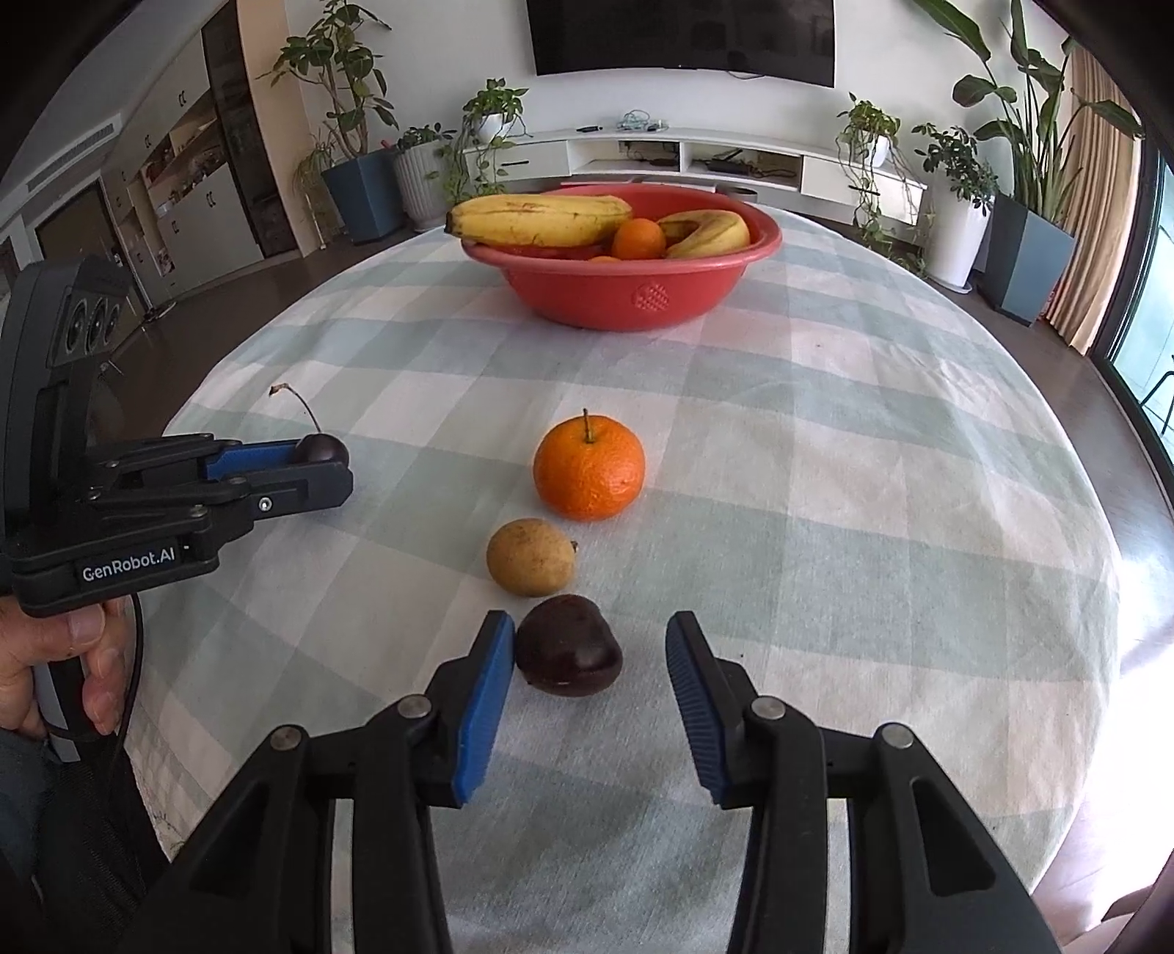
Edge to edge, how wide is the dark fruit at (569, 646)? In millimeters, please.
Roughly 25 mm.

